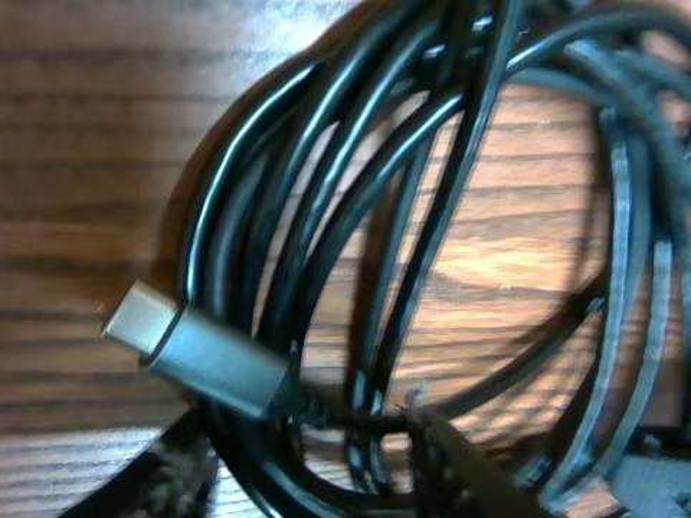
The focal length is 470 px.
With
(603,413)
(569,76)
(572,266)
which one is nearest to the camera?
(569,76)

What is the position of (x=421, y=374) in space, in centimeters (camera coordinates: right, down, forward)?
(1.8, 2.8, 11.6)

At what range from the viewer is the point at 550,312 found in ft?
0.412

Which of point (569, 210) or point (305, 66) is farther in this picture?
point (569, 210)

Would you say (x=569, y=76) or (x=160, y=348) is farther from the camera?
(x=569, y=76)

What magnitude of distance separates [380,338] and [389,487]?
4.1cm

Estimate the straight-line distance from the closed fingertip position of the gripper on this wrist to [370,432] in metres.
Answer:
0.017

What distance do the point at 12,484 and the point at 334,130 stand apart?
92 mm

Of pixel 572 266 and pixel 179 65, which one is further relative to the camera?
pixel 572 266

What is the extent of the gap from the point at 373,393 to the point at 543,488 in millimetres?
67

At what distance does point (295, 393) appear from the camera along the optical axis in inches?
3.45

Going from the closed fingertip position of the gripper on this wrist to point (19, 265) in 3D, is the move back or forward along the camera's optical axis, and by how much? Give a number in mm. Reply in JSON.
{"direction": "back", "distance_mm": 20}

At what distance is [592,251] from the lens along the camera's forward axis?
0.406ft

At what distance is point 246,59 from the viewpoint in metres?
0.078

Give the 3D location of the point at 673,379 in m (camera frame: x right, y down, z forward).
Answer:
(0.107, 0.039, 0.156)

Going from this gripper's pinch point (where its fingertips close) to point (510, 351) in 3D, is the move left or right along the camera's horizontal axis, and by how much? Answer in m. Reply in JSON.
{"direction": "right", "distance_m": 0.049}

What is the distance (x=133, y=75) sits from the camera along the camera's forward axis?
0.073 m

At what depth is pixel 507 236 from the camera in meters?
0.112

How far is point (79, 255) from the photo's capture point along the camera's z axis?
7.8 centimetres

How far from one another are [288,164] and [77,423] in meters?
0.064

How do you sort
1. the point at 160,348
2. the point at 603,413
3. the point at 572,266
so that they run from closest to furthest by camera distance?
the point at 160,348 < the point at 572,266 < the point at 603,413

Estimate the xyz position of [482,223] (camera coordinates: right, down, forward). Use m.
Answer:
(0.031, -0.008, 0.108)

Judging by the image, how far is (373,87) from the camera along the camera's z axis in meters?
0.080

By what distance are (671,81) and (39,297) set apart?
138mm

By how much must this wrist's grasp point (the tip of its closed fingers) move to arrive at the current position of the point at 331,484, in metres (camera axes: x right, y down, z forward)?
(0.002, 0.017, 0.011)

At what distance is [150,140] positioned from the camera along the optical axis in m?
0.076

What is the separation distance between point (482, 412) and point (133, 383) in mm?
90
